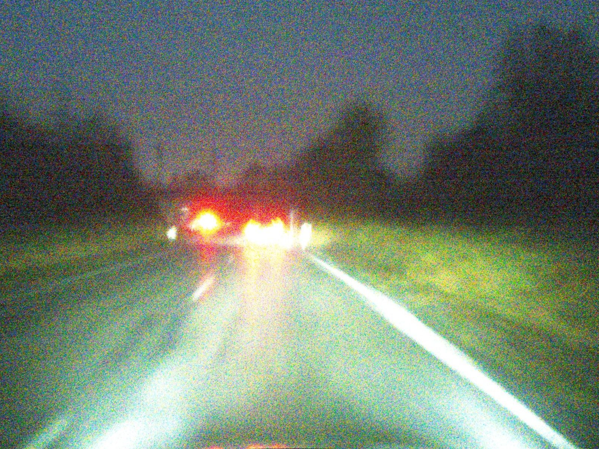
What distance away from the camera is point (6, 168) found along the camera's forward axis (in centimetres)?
2468

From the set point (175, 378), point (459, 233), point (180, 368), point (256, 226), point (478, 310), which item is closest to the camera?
point (175, 378)

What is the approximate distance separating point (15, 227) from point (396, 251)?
17573 mm

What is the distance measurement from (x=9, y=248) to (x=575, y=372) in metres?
20.3

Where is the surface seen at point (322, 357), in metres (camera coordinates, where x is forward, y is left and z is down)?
(6.92, -0.27, 1.45)

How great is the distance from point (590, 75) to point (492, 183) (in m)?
7.70

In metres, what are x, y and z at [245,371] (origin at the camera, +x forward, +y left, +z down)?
(6.24, 0.56, 1.45)

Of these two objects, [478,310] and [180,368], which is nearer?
[180,368]

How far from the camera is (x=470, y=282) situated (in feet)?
57.4

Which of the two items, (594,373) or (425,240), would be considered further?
(425,240)

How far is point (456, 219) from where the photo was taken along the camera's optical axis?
2529cm

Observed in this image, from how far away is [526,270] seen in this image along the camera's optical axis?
15.3 meters

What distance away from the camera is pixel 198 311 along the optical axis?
10.3m

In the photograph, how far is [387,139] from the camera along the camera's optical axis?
4830 cm

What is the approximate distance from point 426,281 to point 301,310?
793cm

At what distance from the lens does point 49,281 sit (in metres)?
15.2

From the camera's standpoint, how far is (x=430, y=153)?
30930mm

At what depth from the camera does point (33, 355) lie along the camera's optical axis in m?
6.88

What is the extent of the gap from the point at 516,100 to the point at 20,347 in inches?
640

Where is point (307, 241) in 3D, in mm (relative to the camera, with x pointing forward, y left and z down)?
(43760, -572, 1158)

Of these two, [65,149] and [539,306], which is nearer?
[539,306]

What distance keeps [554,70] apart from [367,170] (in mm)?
28845

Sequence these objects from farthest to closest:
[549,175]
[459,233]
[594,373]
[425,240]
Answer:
[425,240] > [459,233] > [549,175] > [594,373]
